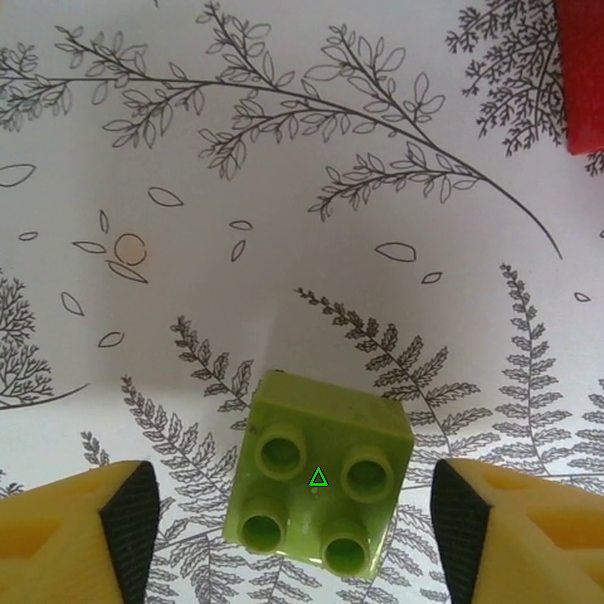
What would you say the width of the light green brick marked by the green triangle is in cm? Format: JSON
{"value_cm": 3.1}
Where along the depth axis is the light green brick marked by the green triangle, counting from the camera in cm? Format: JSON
{"value_cm": 9.2}
